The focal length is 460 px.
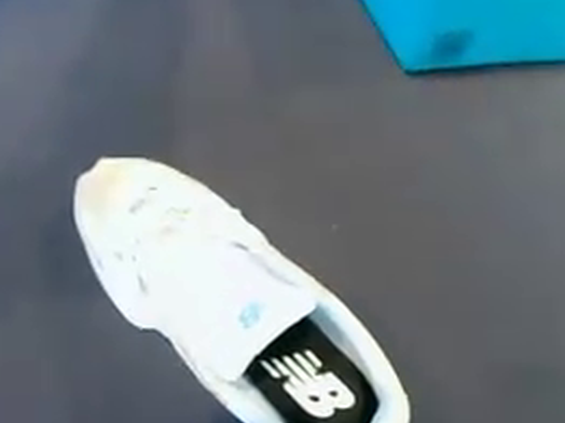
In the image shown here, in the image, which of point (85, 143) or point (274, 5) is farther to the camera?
point (274, 5)

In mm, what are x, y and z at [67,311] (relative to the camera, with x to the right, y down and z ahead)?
(-174, 72, 330)

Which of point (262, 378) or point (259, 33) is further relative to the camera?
point (259, 33)

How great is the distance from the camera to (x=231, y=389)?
0.233 m

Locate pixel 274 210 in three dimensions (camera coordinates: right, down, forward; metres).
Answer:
(-0.006, -0.001, 0.370)

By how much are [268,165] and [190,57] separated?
15.4 centimetres

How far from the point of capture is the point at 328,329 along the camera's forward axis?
26.7 centimetres

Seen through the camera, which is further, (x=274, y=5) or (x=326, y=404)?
(x=274, y=5)

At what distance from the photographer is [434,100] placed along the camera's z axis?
429 millimetres

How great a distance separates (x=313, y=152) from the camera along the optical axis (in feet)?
1.294

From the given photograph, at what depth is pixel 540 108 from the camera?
1.440ft

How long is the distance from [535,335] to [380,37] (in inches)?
13.37

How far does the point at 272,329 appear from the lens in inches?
8.79

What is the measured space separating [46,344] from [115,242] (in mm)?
126

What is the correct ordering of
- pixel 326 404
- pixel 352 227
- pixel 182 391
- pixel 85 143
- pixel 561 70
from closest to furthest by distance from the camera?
pixel 326 404 → pixel 182 391 → pixel 352 227 → pixel 85 143 → pixel 561 70

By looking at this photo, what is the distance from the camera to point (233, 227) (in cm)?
26.2

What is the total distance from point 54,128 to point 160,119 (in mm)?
110

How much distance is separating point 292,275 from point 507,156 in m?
0.280

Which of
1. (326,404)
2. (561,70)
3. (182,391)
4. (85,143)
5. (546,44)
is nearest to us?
(326,404)

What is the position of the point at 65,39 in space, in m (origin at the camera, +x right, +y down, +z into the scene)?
(-0.249, -0.206, 0.455)

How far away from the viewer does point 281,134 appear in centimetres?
40.1

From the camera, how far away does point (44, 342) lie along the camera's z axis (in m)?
0.319

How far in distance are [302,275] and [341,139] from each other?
0.181 metres
